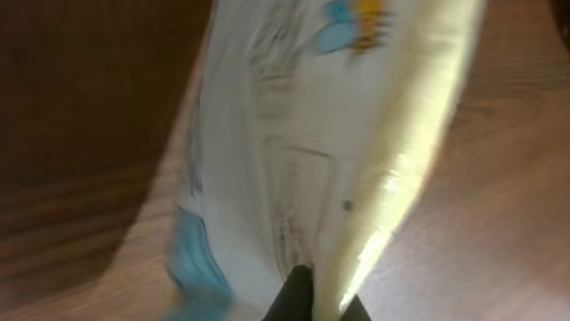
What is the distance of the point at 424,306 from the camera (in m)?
0.312

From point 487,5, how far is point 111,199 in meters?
0.284

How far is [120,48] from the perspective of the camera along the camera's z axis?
0.553 feet

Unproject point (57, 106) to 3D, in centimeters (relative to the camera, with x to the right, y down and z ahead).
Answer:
(-9.2, -2.2, 16.2)

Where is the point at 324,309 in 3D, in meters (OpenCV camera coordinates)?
(0.007, 0.028, 0.072)

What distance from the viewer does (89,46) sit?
0.163 metres

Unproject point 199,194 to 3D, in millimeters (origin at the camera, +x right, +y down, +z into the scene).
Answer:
(-42, 17, 197)

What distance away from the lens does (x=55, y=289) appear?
17.7 cm

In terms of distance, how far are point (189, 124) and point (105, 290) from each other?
8.6cm

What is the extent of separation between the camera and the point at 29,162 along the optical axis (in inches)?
6.39

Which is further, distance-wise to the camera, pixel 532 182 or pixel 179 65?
pixel 532 182

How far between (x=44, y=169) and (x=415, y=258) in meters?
0.248

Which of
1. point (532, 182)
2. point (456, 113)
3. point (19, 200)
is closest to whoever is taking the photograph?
point (19, 200)

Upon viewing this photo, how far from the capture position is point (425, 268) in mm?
302

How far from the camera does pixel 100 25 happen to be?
0.163 meters

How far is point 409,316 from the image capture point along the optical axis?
0.305m

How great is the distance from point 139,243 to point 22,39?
99 mm

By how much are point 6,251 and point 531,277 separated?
45.1cm

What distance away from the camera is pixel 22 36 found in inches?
5.99

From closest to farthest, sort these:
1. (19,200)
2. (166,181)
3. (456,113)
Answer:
(19,200), (166,181), (456,113)

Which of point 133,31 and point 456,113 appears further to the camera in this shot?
point 456,113

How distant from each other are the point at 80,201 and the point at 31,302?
0.047 m

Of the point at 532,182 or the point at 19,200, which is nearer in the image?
the point at 19,200
